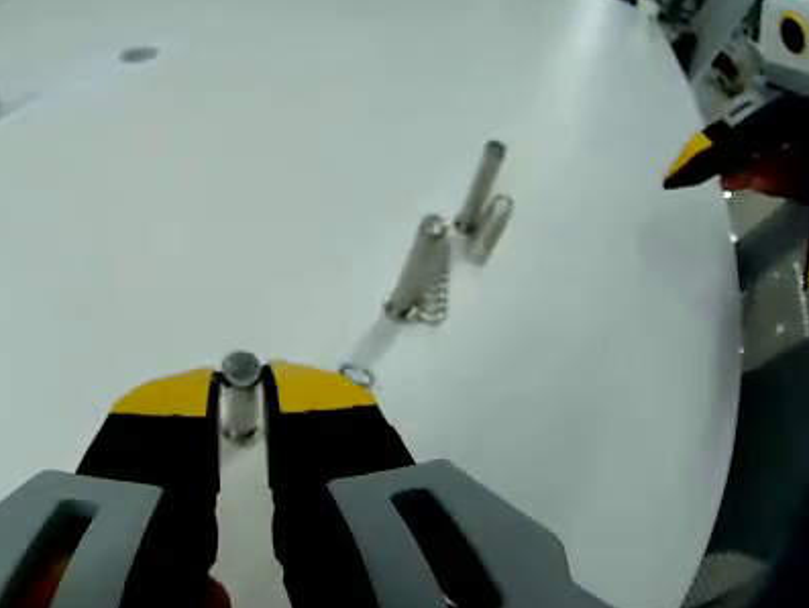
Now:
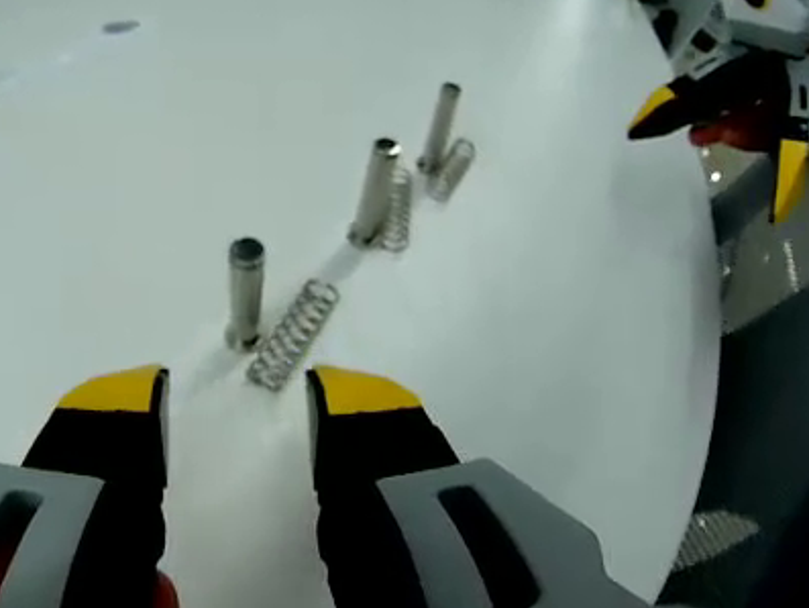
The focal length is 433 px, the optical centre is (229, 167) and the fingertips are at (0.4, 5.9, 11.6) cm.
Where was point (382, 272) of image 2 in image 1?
[418, 344]
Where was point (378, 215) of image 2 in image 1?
[416, 286]
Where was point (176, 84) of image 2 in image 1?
[198, 122]
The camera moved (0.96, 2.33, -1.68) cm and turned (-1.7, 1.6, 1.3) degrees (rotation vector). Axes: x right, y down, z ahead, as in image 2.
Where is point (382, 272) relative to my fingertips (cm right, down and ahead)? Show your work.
In image 1: (418, 344)
Lens distortion: too large to triangulate
Depth by eye ≈ 19.1 cm
Right of the camera ≈ 7.2 cm
Down from the camera ≈ 5.0 cm
Offset = (right, down, depth) - fingertips = (7.2, 5.0, 19.1) - (0.4, 5.9, 11.6) = (6.8, -0.9, 7.5) cm
Between the fingers? no
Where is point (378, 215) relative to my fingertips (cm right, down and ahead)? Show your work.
In image 1: (416, 286)
Lens distortion: too large to triangulate
Depth by eye ≈ 19.4 cm
Right of the camera ≈ 7.0 cm
Down from the camera ≈ 2.3 cm
Offset = (right, down, depth) - fingertips = (7.0, 2.3, 19.4) - (0.4, 5.9, 11.6) = (6.6, -3.6, 7.8) cm
Between the fingers? no
